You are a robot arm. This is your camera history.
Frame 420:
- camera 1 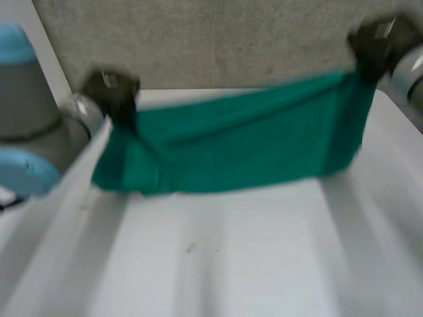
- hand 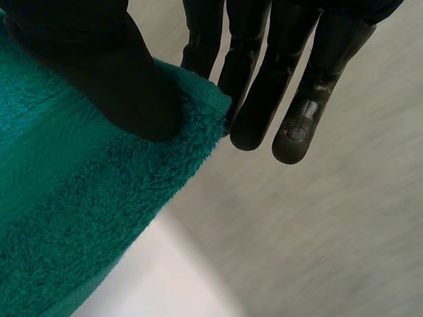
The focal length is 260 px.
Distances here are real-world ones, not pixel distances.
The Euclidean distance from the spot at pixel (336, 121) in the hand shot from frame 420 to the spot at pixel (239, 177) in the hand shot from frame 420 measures 0.24 metres.
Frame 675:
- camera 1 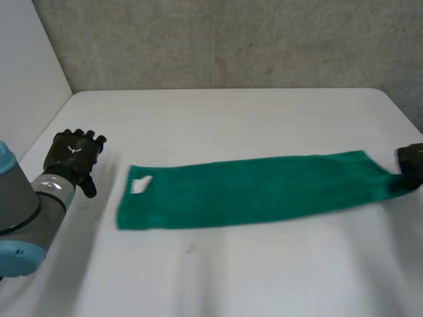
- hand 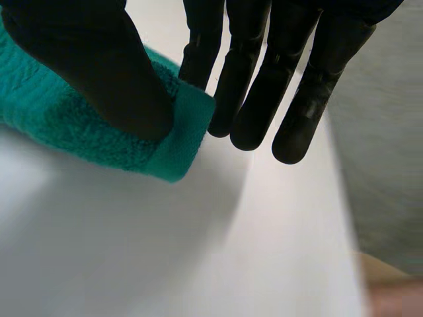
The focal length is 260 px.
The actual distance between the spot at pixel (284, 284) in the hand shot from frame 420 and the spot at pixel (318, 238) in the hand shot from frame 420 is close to 0.14 metres.
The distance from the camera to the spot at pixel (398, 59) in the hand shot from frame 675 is 0.54 metres.
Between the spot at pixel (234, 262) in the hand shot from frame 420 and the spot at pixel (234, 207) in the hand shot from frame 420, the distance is 0.14 metres.
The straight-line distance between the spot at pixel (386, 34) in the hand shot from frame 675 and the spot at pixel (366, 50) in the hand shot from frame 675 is 0.04 metres.
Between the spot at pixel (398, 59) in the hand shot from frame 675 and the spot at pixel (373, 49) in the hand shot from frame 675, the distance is 0.05 metres.
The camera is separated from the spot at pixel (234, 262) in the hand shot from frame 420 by 0.63 metres.
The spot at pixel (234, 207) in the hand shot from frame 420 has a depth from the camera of 0.61 metres.
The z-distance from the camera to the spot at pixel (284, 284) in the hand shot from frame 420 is 0.60 metres.
